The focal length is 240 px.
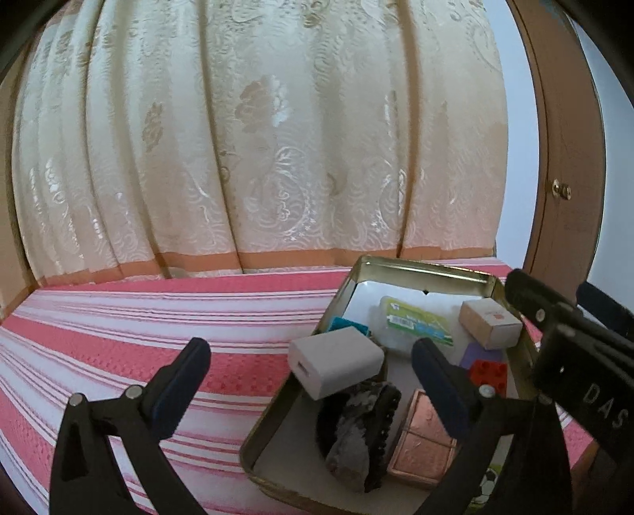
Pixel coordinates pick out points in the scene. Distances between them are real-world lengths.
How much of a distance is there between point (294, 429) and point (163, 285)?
332 mm

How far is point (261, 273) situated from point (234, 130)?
235 millimetres

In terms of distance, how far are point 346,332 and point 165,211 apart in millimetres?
352

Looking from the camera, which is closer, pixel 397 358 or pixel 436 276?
pixel 397 358

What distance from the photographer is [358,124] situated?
0.30 meters

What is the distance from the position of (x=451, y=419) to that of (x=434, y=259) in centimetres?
41.1

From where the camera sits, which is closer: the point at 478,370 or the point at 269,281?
the point at 478,370

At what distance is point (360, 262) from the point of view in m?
0.30

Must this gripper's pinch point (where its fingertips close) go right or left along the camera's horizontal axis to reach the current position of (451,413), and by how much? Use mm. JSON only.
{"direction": "right", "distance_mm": 49}

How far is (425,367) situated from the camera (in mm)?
87

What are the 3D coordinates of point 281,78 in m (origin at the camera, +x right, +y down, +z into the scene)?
(-0.039, -0.263, 0.253)

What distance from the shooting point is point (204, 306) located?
0.30 meters

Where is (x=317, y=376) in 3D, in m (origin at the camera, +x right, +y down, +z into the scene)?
(0.004, 0.056, 0.120)

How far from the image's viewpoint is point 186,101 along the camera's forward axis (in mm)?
244

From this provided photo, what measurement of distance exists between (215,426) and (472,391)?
0.18m

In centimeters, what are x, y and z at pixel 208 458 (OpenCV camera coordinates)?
(-7.3, 13.5, 12.5)

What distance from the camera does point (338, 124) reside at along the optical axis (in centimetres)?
31.0

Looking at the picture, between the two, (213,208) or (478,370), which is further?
(213,208)

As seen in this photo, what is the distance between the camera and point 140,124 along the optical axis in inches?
11.17

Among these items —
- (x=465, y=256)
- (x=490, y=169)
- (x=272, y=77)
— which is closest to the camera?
(x=272, y=77)

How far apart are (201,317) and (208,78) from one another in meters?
0.35

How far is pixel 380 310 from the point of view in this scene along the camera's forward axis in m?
0.21

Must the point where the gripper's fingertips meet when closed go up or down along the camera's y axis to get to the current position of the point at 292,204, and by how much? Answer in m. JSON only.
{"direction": "up", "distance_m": 0.133}

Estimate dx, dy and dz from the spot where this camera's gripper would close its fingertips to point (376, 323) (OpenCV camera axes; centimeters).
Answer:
(5.9, 1.2, 7.6)

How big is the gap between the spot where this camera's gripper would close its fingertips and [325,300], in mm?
187

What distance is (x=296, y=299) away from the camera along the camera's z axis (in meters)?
0.32

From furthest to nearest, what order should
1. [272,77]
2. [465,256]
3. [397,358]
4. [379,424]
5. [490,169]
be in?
[465,256], [490,169], [272,77], [397,358], [379,424]
